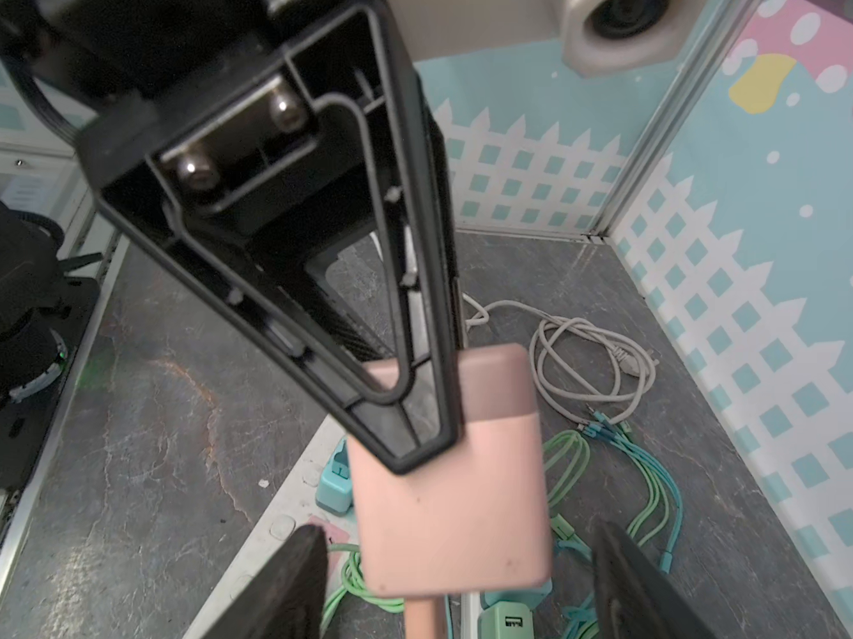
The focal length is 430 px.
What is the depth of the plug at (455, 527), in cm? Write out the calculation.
True size ≈ 3.9 cm
Edge pixels: (359, 539), (547, 517)
Size in the image = sqrt((547 - 359)^2 + (539 - 517)^2) = 189 px
Distance = focal length * true size / size in the image = 430 * 3.9 / 189 = 8.9 cm
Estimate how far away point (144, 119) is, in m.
0.080
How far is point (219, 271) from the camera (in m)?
0.086
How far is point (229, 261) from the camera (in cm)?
8.5
